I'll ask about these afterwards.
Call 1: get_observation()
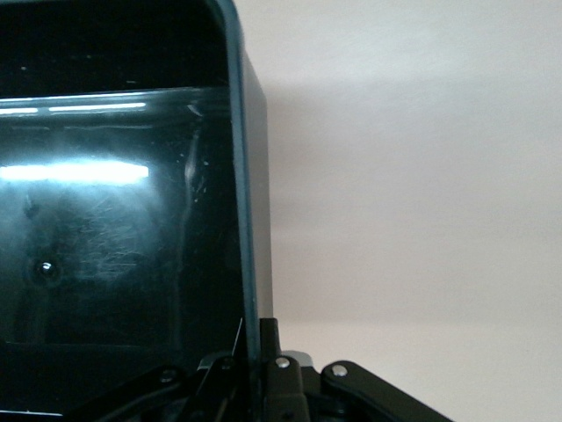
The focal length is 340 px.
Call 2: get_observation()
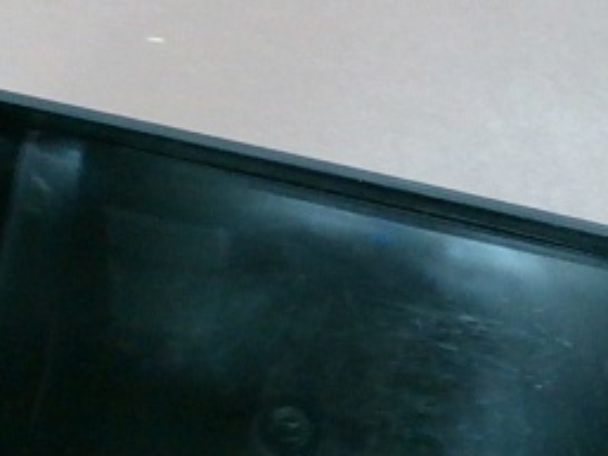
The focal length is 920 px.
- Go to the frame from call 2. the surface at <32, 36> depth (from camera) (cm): 42.3
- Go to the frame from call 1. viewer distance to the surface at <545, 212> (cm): 34.4
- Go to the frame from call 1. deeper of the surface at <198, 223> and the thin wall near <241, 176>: surface at <198, 223>
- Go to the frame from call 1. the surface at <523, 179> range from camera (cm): 33.4
